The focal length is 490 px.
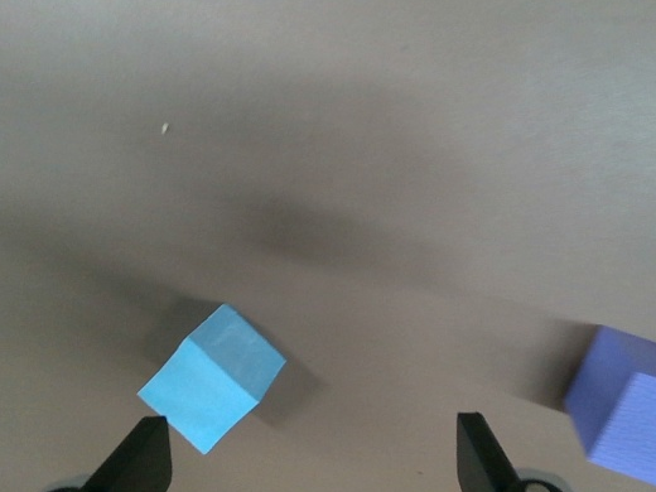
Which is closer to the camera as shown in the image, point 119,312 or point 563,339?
point 563,339

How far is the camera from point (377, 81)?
294 millimetres

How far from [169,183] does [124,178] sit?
0.116ft

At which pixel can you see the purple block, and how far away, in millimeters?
(654, 411), 245 millimeters

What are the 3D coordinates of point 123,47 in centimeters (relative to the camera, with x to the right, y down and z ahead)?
(-13.5, -13.1, 32.5)

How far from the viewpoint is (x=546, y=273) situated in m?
0.301

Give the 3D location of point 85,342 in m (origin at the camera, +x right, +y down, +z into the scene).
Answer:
(-0.195, 0.078, 0.398)

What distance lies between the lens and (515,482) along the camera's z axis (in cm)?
11.0

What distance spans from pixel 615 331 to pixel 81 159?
377 millimetres

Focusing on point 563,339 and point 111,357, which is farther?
point 111,357

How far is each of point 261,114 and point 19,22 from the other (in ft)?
0.578

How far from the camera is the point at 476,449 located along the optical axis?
12.4 cm

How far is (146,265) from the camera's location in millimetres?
367

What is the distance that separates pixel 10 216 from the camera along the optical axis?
1.230ft

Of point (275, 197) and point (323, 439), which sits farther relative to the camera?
point (323, 439)

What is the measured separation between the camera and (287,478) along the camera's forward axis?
39.2cm

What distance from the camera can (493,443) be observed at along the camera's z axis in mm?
126

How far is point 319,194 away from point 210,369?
0.421 feet
